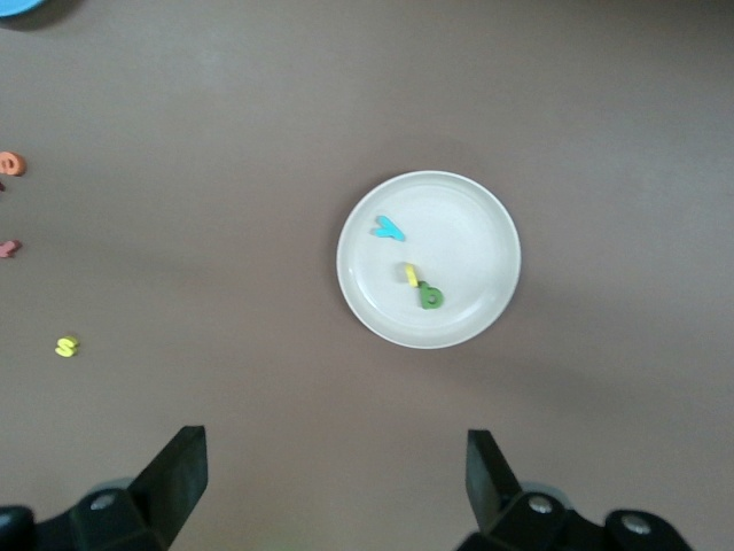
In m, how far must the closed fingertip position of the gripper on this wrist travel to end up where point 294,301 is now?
0.373

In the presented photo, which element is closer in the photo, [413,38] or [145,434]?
[413,38]

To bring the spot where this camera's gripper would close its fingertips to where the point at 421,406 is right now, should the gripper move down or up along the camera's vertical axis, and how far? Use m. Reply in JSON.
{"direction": "down", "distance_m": 0.101}

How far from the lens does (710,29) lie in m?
0.441

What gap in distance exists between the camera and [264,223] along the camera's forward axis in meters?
0.506

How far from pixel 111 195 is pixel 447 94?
395 mm

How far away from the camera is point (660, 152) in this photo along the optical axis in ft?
1.536

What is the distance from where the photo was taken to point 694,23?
1.444 ft

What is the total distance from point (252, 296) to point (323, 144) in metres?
0.196

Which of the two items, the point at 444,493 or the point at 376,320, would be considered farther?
the point at 444,493

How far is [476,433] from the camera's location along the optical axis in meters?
0.143

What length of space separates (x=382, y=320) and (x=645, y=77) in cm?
37.6

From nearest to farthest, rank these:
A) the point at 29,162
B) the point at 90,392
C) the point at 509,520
the point at 509,520
the point at 29,162
the point at 90,392

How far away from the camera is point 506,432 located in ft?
1.814

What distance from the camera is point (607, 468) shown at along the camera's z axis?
0.558 meters

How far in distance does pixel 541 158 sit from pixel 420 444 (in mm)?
372

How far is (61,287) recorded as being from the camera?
0.539m

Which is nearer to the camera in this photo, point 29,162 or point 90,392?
point 29,162

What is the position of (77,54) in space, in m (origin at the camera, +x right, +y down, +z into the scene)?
(-0.316, -0.240, 0.474)

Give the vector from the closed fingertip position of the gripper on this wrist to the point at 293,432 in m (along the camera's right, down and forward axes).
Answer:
(-0.088, 0.140, 0.406)

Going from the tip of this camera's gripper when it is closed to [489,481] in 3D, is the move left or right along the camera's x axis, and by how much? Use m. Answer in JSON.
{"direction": "right", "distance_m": 0.043}

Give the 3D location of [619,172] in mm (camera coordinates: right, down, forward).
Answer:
(269, -113, 475)

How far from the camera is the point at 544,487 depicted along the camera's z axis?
56.7cm

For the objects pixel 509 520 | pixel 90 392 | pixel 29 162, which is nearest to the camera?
pixel 509 520

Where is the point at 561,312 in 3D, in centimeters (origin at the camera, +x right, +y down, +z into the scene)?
(22.2, 4.1, 51.4)

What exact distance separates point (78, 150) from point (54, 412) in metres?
0.344

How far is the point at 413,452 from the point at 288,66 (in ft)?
1.576
